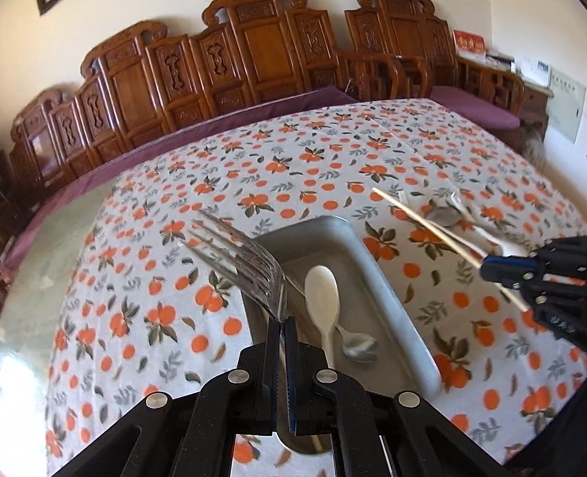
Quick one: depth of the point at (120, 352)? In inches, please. I'd say 9.8in.
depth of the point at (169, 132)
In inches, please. The point at (169, 132) sits about 46.1in away.
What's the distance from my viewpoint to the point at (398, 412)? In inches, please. Maybe 2.3in.
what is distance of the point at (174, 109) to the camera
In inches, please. I'd say 43.9in.
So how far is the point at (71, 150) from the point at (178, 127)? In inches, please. 27.6in
